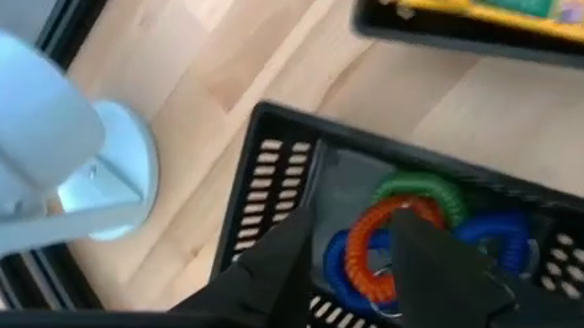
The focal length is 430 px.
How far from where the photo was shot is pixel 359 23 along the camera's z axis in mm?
179

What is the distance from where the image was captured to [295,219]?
0.317 feet

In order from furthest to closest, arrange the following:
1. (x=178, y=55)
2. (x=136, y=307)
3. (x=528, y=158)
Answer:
1. (x=136, y=307)
2. (x=178, y=55)
3. (x=528, y=158)

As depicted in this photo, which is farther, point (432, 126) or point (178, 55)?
point (178, 55)

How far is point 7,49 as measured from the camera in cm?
23.4

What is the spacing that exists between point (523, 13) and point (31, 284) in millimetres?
398

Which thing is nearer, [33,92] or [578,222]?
[578,222]

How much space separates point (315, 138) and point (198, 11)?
125 mm

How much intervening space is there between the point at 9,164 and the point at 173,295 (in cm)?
13.8

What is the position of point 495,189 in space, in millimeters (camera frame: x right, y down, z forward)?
(95, 12, 195)

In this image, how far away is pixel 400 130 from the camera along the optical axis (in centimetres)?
22.6

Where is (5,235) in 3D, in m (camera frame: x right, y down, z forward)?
(-0.143, 0.036, 0.220)

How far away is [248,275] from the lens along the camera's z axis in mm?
70

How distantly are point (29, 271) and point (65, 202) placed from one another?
73mm

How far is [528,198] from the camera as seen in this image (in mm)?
170

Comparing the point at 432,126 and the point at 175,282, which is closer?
the point at 432,126

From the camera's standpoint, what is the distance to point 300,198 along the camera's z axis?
9.89 inches

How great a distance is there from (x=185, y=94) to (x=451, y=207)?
188 millimetres

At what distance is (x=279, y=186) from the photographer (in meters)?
0.234

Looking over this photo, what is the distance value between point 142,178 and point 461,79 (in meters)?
0.217

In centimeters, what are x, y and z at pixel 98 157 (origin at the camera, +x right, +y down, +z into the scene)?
(-14.1, -0.5, 32.0)

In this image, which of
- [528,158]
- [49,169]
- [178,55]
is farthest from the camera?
[178,55]

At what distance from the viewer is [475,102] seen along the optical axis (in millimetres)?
207
